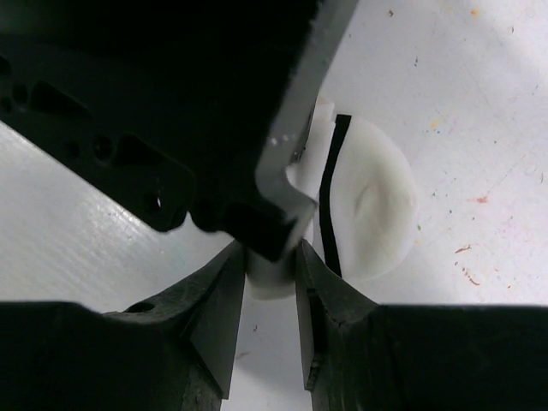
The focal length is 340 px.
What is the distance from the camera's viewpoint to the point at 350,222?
164mm

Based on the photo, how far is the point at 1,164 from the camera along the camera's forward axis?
0.144 m

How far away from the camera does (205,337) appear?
3.10 inches

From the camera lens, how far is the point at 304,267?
10.8cm

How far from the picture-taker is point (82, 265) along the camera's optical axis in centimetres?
15.2

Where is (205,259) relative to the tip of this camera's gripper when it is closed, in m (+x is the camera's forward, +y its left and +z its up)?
(0.009, 0.030, -0.008)

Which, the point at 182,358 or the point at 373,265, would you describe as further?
the point at 373,265

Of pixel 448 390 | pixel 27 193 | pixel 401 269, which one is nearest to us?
pixel 448 390

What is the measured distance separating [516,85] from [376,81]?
0.075 meters

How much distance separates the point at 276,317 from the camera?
165 mm

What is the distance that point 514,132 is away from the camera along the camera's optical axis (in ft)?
0.562

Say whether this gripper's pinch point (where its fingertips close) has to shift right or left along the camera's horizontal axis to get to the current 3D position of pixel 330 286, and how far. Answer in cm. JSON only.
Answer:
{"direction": "right", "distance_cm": 1.9}

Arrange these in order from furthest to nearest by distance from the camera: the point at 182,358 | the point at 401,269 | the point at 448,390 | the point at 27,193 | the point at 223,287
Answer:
the point at 401,269 → the point at 27,193 → the point at 223,287 → the point at 182,358 → the point at 448,390

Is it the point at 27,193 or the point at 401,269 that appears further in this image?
the point at 401,269

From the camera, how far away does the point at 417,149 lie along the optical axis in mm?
166

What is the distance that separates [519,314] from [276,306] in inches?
5.48

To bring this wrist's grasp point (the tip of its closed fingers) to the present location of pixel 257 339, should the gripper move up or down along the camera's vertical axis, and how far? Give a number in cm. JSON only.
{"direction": "down", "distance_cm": 4.8}

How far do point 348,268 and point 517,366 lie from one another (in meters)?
0.138

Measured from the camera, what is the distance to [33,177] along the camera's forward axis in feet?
0.480

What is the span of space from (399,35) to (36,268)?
0.200 m

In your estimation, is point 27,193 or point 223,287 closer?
point 223,287

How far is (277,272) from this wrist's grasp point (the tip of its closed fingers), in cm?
1.3

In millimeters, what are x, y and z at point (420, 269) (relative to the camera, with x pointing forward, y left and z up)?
(172, -72, -34)

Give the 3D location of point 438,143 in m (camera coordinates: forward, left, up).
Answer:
(0.167, -0.079, 0.030)

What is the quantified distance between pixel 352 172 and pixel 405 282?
0.063 m

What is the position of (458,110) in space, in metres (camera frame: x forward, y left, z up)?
(0.167, -0.088, 0.047)

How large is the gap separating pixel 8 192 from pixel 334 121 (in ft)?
0.489
